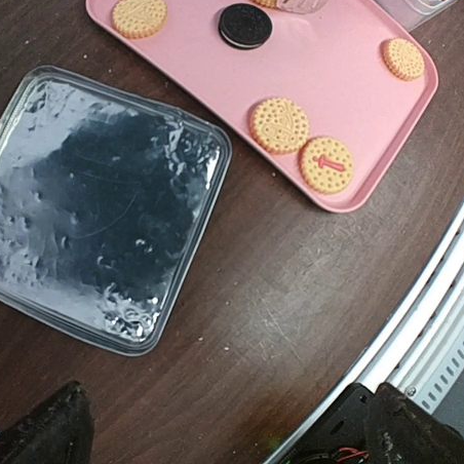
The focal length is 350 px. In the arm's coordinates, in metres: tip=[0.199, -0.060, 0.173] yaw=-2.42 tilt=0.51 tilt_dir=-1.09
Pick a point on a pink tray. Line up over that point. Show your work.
Pink tray: at (320, 61)
Spot straight below the gripper: (201, 312)
Gap right in the picture ≈ 0.105 m
Gap up in the picture ≈ 0.216 m
Picture right, in the arm's axes = (cos(yaw), sin(yaw)) = (cos(-2.42), sin(-2.42)) = (-0.751, -0.661)
Picture up, in the arm's axes = (-sin(yaw), cos(yaw)) = (0.661, -0.751)
Move = gap right × picture right + gap up × picture up = 0.105 × (-0.751, -0.661) + 0.216 × (0.661, -0.751) = (0.064, -0.232) m
Target = tip + move = (0.199, -0.060) + (0.064, -0.232) = (0.263, -0.292) m
Distance to move = √(0.064² + (-0.232)²) = 0.241 m
Lined up already (within 0.02 m)? 0.241 ≥ 0.02, so no
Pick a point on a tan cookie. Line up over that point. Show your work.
Tan cookie: at (326, 160)
Spot straight below the gripper: (201, 312)
Gap right in the picture ≈ 0.101 m
Gap up in the picture ≈ 0.119 m
Picture right, in the arm's axes = (cos(yaw), sin(yaw)) = (cos(-2.42), sin(-2.42)) = (-0.751, -0.661)
Picture up, in the arm's axes = (-sin(yaw), cos(yaw)) = (0.661, -0.751)
Move = gap right × picture right + gap up × picture up = 0.101 × (-0.751, -0.661) + 0.119 × (0.661, -0.751) = (0.003, -0.156) m
Target = tip + move = (0.199, -0.060) + (0.003, -0.156) = (0.202, -0.216) m
Distance to move = √(0.003² + (-0.156)²) = 0.156 m
Lined up already (within 0.02 m)? 0.156 ≥ 0.02, so no
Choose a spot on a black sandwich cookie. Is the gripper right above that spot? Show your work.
Black sandwich cookie: at (244, 25)
Spot straight below the gripper: (201, 312)
Gap right in the picture ≈ 0.033 m
Gap up in the picture ≈ 0.237 m
Picture right, in the arm's axes = (cos(yaw), sin(yaw)) = (cos(-2.42), sin(-2.42)) = (-0.751, -0.661)
Picture up, in the arm's axes = (-sin(yaw), cos(yaw)) = (0.661, -0.751)
Move = gap right × picture right + gap up × picture up = 0.033 × (-0.751, -0.661) + 0.237 × (0.661, -0.751) = (0.132, -0.200) m
Target = tip + move = (0.199, -0.060) + (0.132, -0.200) = (0.331, -0.260) m
Distance to move = √(0.132² + (-0.200)²) = 0.240 m
Lined up (within 0.02 m)? 0.240 ≥ 0.02, so no
